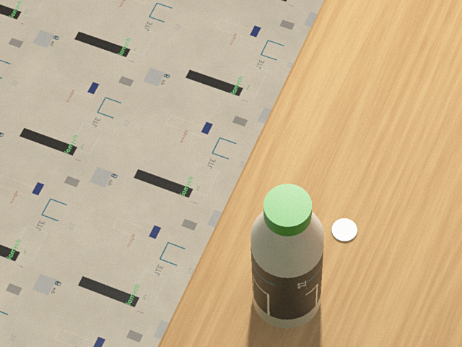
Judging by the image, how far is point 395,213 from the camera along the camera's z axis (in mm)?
1106

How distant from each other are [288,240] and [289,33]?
42.50 inches

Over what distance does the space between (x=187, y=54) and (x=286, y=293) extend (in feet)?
3.372

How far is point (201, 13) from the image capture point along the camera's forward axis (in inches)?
80.43

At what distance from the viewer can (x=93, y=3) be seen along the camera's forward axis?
2055mm

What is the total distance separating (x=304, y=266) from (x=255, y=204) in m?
0.135

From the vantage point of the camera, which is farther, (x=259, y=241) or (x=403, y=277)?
(x=403, y=277)

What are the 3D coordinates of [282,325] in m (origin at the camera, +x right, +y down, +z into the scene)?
(0.035, 0.104, 1.060)

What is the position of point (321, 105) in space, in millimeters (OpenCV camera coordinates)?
(67, -50, 1151)

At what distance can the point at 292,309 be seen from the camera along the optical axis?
1037mm

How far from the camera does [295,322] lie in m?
1.057

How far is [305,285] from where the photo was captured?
3.317 feet

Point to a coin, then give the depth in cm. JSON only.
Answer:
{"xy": [344, 230], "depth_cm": 109.8}

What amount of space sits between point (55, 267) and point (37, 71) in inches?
11.15

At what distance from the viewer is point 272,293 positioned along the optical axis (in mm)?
1021

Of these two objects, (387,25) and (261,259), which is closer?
(261,259)

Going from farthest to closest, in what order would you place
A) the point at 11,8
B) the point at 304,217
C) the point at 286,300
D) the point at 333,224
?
the point at 11,8, the point at 333,224, the point at 286,300, the point at 304,217

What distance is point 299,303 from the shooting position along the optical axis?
1031mm
